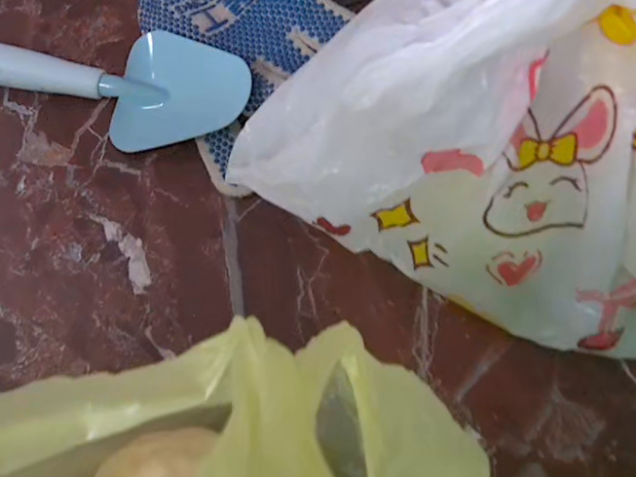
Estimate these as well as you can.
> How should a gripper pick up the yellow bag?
Pinch the gathered plastic at the top and lift slowly so the thin bag doesn't tear or spill.
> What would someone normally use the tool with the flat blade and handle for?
It is normally used for digging or scooping loose material such as soil.
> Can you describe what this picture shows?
A pale blue trowel, a patterned blue cloth item, a white plastic bag with cartoon prints and a yellow plastic bag lie on a dark red-brown marbled surface.
> i need the depth for the white rabbit-print bag at (594, 158)
Use m. Just the number.
0.260
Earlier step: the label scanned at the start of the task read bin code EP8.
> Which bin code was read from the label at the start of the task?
The bin code read from the label was EP8.
